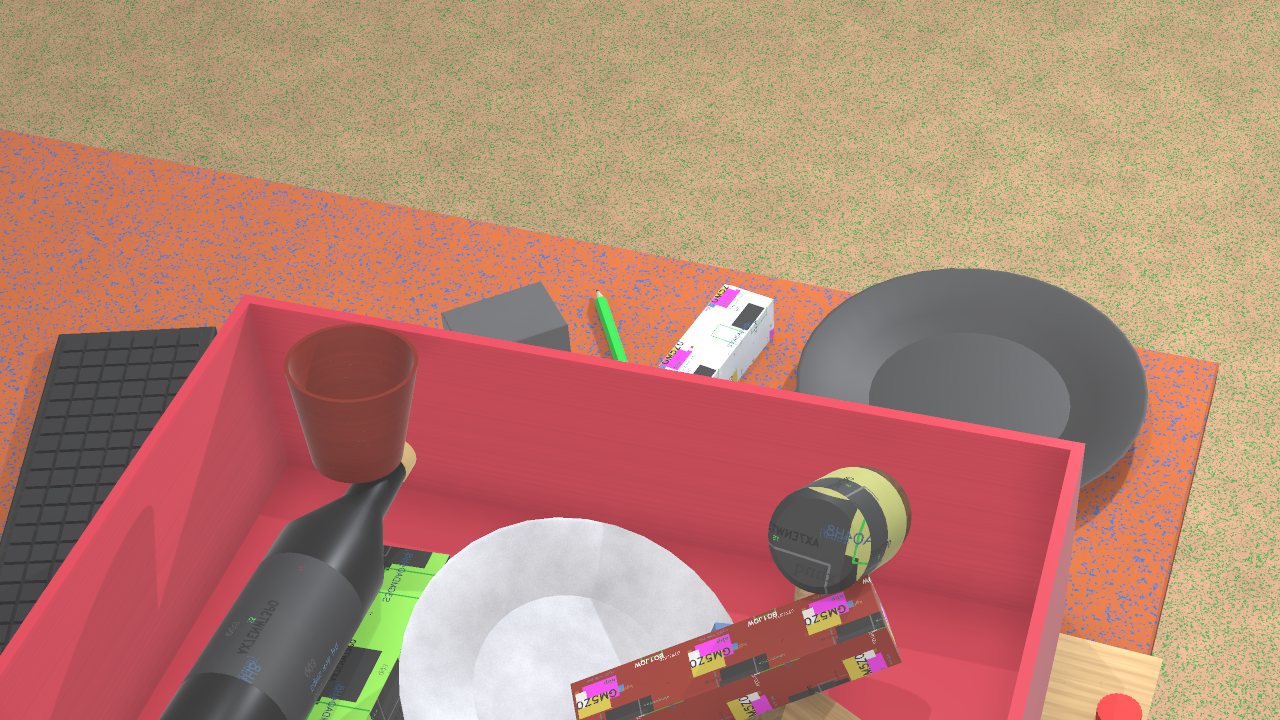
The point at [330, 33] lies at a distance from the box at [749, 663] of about 2.03m.
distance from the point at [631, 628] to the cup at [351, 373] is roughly 0.27m
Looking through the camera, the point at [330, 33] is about 3.12m away.
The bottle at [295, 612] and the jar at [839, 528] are 0.34m apart.
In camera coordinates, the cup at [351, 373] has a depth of 1.45m.
